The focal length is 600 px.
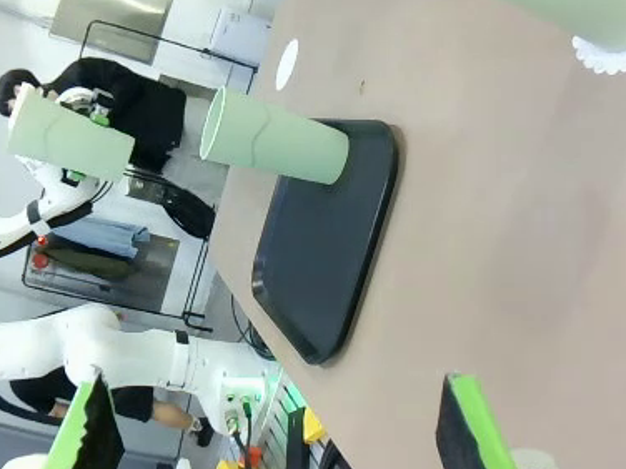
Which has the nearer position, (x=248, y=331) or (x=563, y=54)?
(x=563, y=54)

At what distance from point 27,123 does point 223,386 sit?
606mm

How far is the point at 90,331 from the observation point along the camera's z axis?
0.990 metres

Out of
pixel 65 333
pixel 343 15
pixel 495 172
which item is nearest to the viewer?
pixel 495 172

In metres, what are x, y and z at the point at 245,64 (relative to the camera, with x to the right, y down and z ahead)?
(-0.486, -1.257, 4.311)

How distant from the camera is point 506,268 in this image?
1.312ft

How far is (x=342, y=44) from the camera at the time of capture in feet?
2.619

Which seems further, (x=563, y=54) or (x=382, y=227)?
(x=382, y=227)

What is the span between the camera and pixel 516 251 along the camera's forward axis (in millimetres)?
396

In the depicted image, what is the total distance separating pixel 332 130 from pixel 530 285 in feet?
1.228

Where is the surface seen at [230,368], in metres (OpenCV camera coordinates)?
(-0.152, 0.252, 1.108)

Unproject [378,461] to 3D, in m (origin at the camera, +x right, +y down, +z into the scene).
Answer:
(0.057, 0.189, 0.478)

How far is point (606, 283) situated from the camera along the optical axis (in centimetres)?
31.5

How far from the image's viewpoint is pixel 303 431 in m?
0.933

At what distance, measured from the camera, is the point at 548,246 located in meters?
0.368

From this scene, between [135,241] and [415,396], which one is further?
[135,241]

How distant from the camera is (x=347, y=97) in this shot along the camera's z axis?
29.23 inches

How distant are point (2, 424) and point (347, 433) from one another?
4.707 metres

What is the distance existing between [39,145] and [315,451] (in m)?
0.616

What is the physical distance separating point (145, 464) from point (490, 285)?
497.9cm

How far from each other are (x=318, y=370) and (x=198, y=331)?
161.71 inches

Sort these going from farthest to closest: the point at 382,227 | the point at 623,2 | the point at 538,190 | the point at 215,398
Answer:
the point at 215,398
the point at 382,227
the point at 538,190
the point at 623,2

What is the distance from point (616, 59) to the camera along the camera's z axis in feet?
1.107
